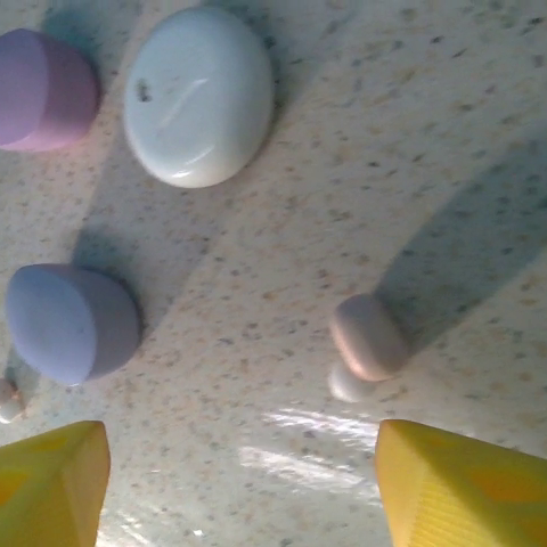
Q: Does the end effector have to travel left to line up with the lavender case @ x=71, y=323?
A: Yes
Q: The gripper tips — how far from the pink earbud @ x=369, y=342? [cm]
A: 3.9 cm
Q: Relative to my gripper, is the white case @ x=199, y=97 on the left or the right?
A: Left
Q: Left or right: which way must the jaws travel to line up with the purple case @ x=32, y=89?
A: Left
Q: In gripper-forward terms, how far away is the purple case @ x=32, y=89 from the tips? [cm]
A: 9.9 cm
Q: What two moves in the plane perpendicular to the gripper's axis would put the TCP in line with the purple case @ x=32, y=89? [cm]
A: Left: 7.3 cm, up: 6.3 cm
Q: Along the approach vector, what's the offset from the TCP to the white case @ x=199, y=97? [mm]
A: 58 mm
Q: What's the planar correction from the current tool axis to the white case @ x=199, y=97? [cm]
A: Left: 1.1 cm, up: 6.3 cm
